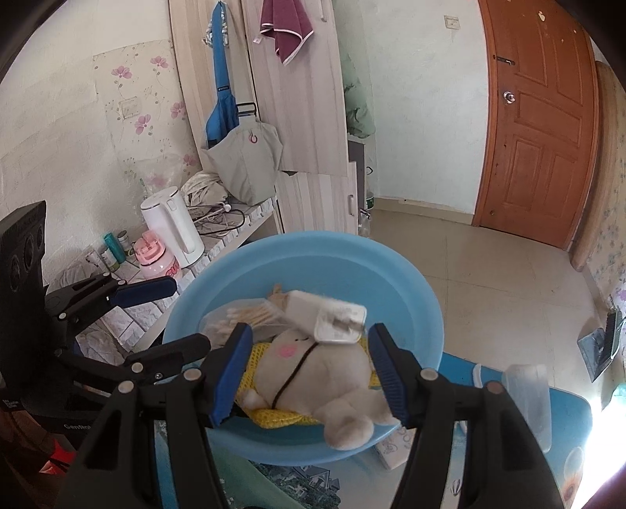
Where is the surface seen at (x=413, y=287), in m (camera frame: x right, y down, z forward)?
(0.099, 0.022, 0.213)

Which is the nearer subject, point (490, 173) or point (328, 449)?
point (328, 449)

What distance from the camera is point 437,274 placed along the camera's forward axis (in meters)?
1.045

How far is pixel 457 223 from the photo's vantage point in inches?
52.61

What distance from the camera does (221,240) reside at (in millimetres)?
720

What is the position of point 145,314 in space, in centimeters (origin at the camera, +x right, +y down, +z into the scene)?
(-42.9, 13.2, 51.1)

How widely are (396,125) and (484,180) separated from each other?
62.2 cm

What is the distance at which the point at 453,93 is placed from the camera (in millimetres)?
876

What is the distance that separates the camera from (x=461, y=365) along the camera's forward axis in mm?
219

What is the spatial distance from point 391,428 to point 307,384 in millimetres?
60

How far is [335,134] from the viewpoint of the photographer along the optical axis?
679 mm

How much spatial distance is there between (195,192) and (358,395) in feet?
3.205

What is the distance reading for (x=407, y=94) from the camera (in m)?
1.002

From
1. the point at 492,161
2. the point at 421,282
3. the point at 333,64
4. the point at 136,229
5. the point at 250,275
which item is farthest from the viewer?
the point at 492,161

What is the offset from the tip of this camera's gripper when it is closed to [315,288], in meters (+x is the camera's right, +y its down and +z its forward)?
(0.006, -0.006, 0.173)

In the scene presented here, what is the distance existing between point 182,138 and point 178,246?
2.121 ft

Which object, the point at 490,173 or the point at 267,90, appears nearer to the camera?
the point at 267,90

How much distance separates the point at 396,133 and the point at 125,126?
4.497 feet

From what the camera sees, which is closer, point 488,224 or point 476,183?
point 476,183

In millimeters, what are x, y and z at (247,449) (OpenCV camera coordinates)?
(-38, 113, 111)

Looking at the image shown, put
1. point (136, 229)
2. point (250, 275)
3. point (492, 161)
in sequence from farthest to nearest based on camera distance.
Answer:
point (492, 161) → point (136, 229) → point (250, 275)

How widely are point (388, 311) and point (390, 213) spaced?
1.383 m

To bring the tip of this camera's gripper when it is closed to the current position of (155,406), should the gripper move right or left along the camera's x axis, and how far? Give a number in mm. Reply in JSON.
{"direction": "left", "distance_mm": 54}

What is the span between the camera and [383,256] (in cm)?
25.2

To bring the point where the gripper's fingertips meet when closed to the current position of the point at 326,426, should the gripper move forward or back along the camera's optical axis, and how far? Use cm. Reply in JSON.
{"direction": "back", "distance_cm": 3.2}

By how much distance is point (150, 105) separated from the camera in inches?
26.34

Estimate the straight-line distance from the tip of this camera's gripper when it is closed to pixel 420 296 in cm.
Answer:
12.3
